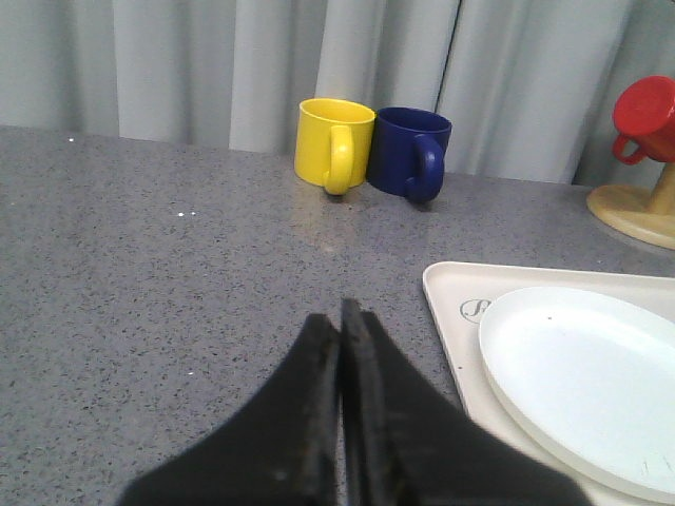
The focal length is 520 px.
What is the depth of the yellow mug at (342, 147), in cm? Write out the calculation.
Real size ≈ 8.4 cm
Edges: (297, 140), (369, 152)
Apparent size = √((369 - 297)² + (152 - 140)²) = 73 px
Depth = focal length × real size / apparent size = 520 × 8.4 / 73 = 59.8 cm
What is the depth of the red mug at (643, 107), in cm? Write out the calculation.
Real size ≈ 8.3 cm
Edges: (643, 78), (643, 157)
Apparent size = 157 - 78 = 79 px
Depth = focal length × real size / apparent size = 520 × 8.3 / 79 = 54.6 cm
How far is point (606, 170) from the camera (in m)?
0.712
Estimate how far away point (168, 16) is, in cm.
59.0
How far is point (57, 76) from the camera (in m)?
0.632
